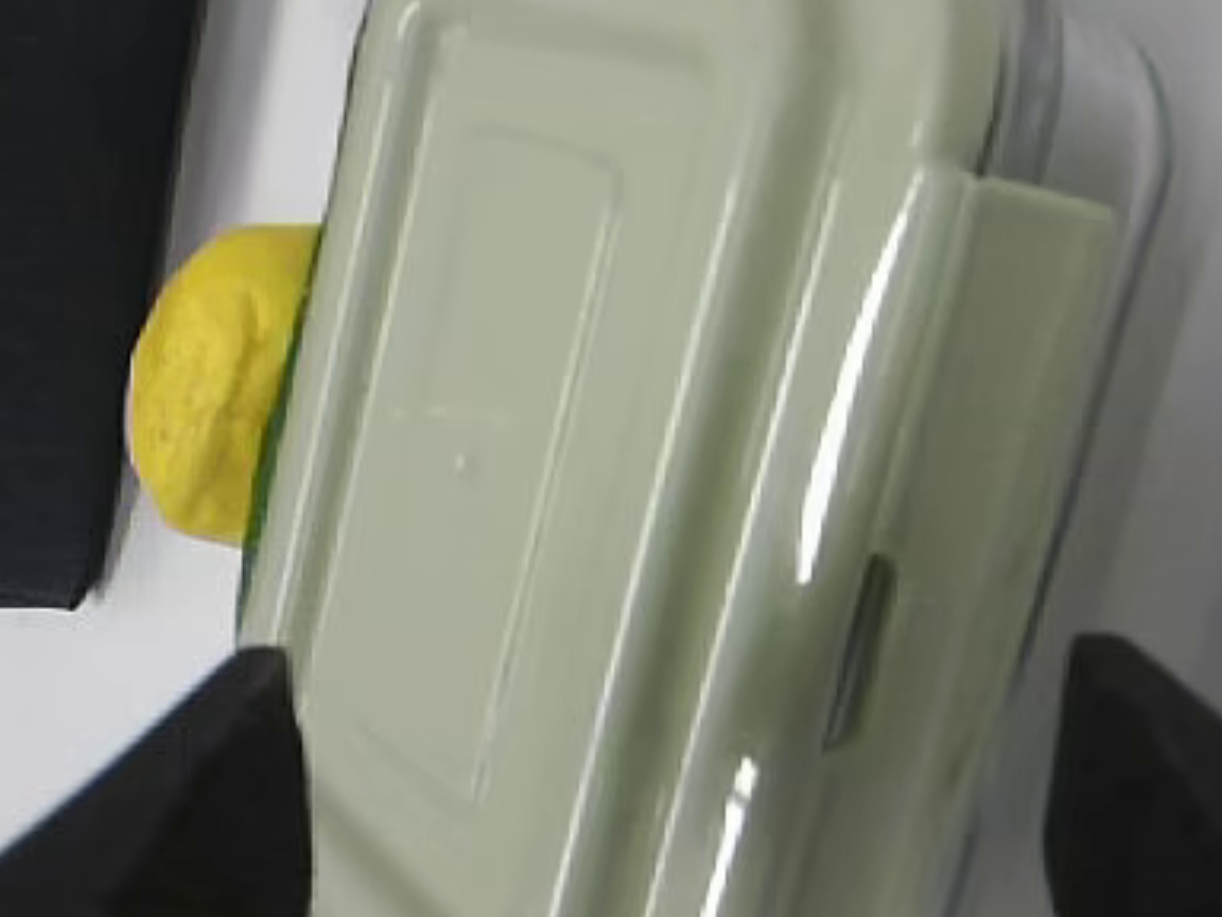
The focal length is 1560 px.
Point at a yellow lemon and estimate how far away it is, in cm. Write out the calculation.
Pixel: (217, 332)
Edges: (170, 522), (243, 229)
Size in pixels = √((243 - 170)² + (522 - 229)²) = 302 px
Physical size ≈ 5.7 cm
Depth = focal length · physical size / size in pixels = 1560 · 5.7 / 302 = 29.4 cm
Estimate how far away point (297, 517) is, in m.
0.204
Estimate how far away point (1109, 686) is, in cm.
10.7
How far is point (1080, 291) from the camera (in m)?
0.144
